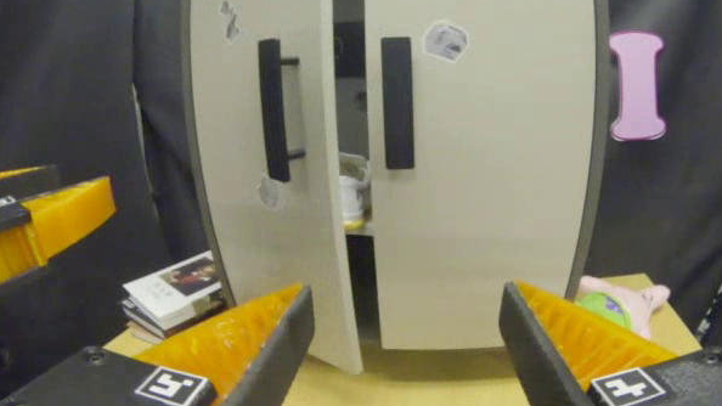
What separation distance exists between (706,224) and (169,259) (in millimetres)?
1721

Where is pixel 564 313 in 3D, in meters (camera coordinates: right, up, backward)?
(0.068, -0.046, -0.116)

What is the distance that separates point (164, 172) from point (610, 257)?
1.351m

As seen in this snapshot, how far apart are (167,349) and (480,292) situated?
0.434 metres

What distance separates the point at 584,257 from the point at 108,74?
1231 mm

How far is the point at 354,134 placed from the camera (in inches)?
28.78

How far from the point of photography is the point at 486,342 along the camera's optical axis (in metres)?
0.511

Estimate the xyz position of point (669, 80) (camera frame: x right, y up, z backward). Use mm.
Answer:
(755, 307, -682)

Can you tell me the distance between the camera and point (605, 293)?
640 mm

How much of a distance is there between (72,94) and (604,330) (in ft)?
3.877

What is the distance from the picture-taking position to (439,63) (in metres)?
0.357

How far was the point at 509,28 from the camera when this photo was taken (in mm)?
332

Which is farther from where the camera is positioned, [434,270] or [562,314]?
[434,270]

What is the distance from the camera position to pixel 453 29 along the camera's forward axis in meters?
0.340

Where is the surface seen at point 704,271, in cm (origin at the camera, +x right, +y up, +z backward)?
(100.8, -30.1, -80.9)

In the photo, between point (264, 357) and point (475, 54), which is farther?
point (475, 54)

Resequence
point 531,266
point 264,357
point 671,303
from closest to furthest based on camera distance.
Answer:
point 264,357 < point 531,266 < point 671,303

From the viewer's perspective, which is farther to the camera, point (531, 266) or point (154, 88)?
point (154, 88)

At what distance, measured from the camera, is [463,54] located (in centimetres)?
35.0

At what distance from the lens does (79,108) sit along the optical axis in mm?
845

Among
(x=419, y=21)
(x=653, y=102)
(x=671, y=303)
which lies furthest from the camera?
(x=671, y=303)

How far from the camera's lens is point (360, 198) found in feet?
1.577

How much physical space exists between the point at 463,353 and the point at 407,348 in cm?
18.1
